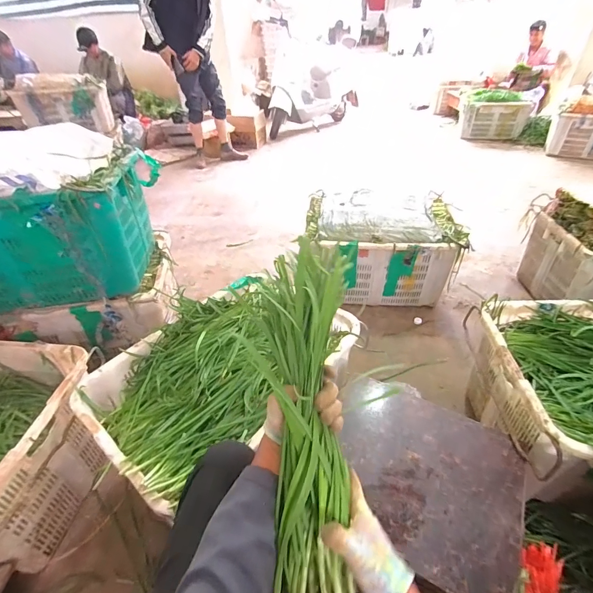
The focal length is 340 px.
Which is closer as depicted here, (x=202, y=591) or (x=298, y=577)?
(x=202, y=591)

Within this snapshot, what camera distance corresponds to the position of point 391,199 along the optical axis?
1564 mm

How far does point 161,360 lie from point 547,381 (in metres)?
1.053

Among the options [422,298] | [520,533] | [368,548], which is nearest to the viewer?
[368,548]

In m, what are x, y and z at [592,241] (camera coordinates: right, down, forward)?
(1.078, -0.199, 1.206)

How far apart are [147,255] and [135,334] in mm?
290

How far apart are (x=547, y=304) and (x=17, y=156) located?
1.553m

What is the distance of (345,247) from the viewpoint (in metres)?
1.362

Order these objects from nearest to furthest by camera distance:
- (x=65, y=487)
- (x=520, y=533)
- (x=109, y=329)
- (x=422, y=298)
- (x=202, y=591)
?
(x=202, y=591) → (x=520, y=533) → (x=65, y=487) → (x=109, y=329) → (x=422, y=298)

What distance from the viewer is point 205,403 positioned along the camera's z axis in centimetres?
83.3

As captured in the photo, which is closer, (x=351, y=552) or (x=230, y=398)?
(x=351, y=552)

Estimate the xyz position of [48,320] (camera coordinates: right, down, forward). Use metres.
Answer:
(-0.829, 0.083, 1.154)

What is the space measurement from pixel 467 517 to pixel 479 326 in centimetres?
54.4

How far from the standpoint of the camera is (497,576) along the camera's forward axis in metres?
0.590

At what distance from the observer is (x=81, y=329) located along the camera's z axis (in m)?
1.203

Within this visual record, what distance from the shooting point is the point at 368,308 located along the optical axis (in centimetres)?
156.8

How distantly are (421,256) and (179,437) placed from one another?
3.577 ft

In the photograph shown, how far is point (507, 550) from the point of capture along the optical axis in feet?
2.036

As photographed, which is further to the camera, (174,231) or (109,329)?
(174,231)

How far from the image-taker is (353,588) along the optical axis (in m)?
0.403

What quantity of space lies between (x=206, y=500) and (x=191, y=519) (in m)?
0.031

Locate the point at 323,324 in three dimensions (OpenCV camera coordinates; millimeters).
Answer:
(37, 39, 463)

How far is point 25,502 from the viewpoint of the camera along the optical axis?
2.492 feet
